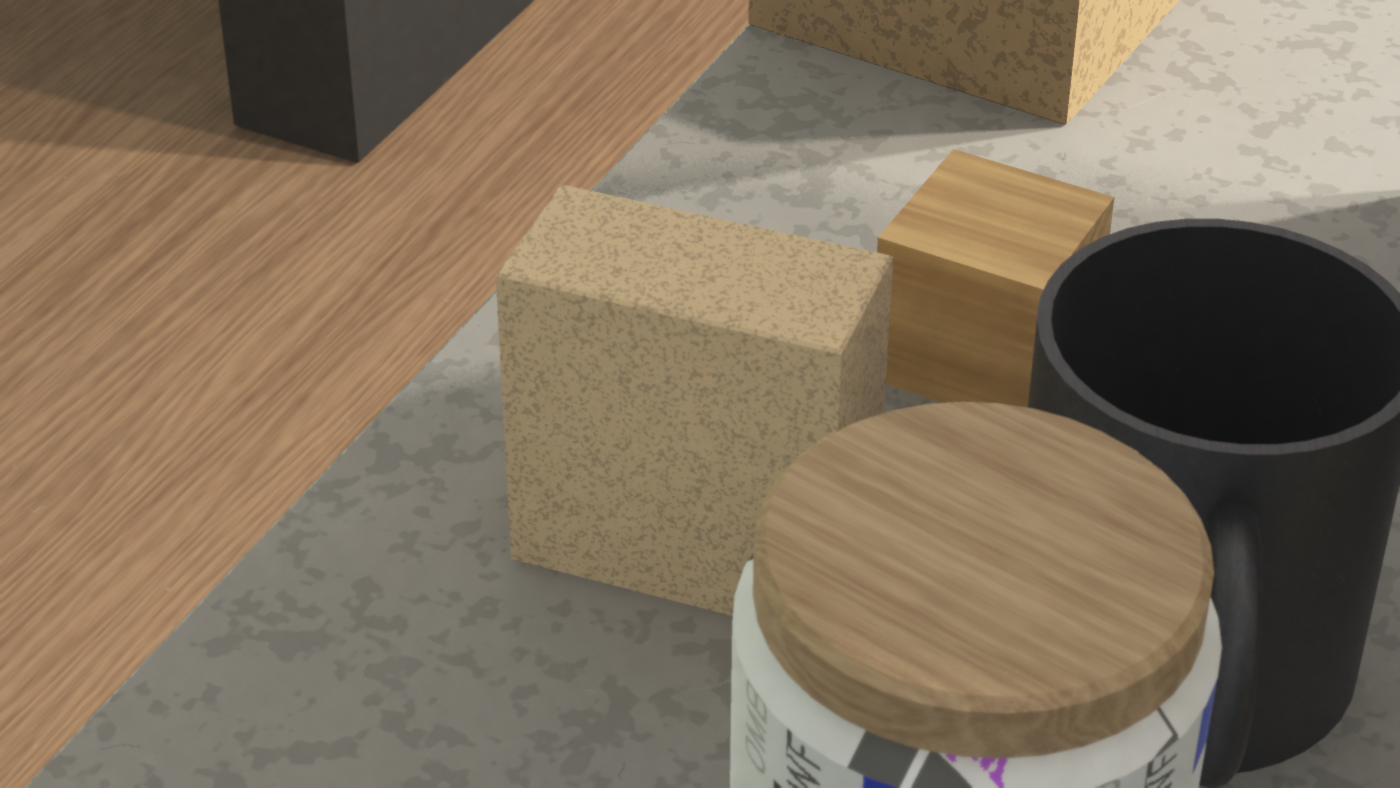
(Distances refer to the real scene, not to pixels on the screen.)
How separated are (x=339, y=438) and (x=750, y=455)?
3.562 feet

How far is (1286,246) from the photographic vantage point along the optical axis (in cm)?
59.6

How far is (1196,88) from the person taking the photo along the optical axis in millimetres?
813

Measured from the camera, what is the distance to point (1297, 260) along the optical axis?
0.60 m

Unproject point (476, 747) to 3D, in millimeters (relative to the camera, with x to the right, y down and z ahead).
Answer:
(-50, 79, 602)

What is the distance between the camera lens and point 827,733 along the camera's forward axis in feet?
1.55

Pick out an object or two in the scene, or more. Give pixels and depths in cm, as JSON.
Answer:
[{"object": "jar", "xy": [973, 612], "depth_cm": 47.0}, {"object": "box", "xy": [672, 384], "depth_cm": 59.7}]

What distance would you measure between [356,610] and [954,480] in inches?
7.57

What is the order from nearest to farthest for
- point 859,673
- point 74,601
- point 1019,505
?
point 859,673 → point 1019,505 → point 74,601

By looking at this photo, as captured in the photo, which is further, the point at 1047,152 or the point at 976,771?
the point at 1047,152

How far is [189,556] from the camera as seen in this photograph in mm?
1578

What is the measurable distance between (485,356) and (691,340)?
136 millimetres

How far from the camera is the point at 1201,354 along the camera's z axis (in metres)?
0.62

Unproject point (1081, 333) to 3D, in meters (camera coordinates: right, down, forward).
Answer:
(0.085, -0.014, 0.604)

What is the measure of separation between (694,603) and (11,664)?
37.72 inches

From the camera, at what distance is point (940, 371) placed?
2.267 feet

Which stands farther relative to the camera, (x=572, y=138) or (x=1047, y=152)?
(x=572, y=138)

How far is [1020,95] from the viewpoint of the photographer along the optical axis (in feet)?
2.62
